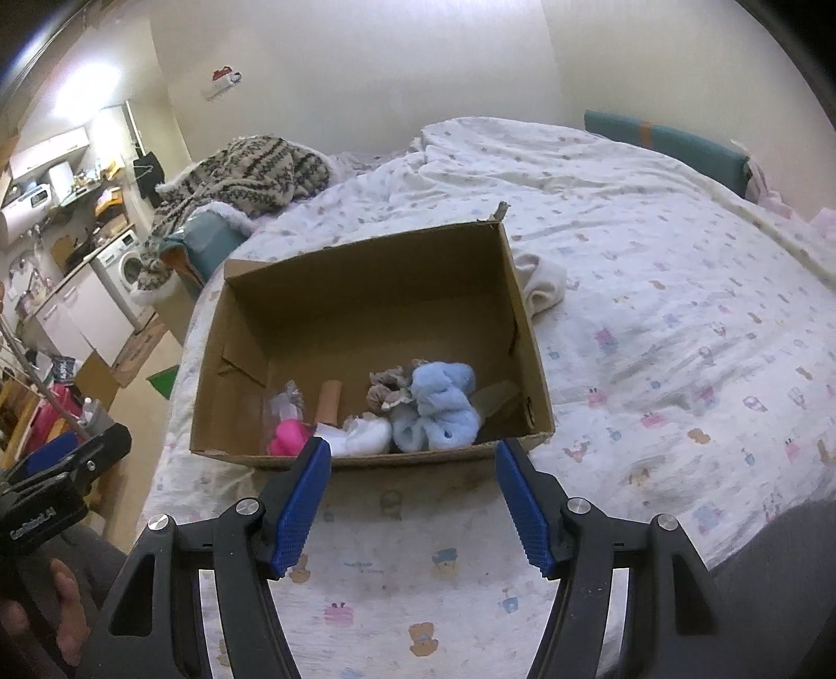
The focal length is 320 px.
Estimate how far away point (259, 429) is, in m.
0.318
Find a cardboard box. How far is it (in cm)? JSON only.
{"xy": [346, 312], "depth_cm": 36.1}
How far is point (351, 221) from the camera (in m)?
0.773
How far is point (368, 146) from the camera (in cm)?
139.2
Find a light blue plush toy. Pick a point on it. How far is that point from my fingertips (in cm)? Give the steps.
Where the fingertips would meet: at (418, 450), depth ≈ 12.9 cm
Light blue plush toy: at (442, 418), depth ≈ 22.9 cm
Ahead = object depth - fingertip depth = 22.9 - 12.9 = 10.0 cm
Right of the fingertips ≈ 1.8 cm
Down from the fingertips ≈ 0.4 cm
Total distance = sqrt(ahead^2 + right^2 + down^2) = sqrt(10.0^2 + 1.8^2 + 0.4^2) = 10.2 cm
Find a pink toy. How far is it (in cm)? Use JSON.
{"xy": [291, 432], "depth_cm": 26.9}
